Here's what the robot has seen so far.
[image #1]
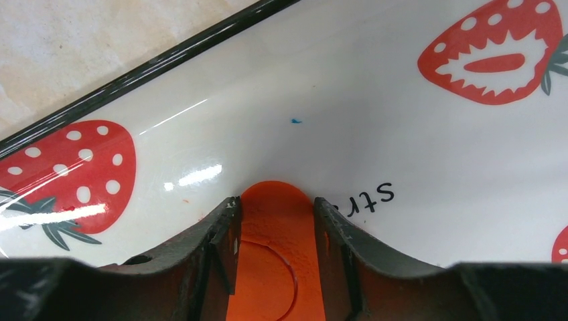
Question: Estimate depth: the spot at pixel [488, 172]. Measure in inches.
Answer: roughly 5.7 inches

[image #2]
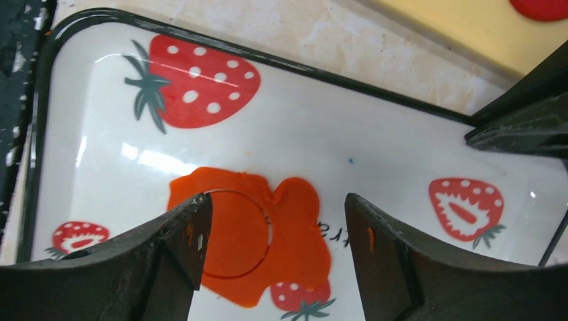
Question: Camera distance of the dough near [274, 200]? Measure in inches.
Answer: roughly 8.1 inches

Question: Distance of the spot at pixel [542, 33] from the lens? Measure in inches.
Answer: roughly 7.4 inches

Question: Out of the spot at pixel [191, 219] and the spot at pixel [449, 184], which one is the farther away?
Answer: the spot at pixel [449, 184]

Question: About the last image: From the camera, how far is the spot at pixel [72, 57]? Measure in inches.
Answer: roughly 7.2 inches

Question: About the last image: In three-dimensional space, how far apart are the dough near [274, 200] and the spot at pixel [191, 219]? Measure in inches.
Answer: roughly 3.6 inches

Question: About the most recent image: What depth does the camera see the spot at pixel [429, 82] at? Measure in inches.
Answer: roughly 7.7 inches

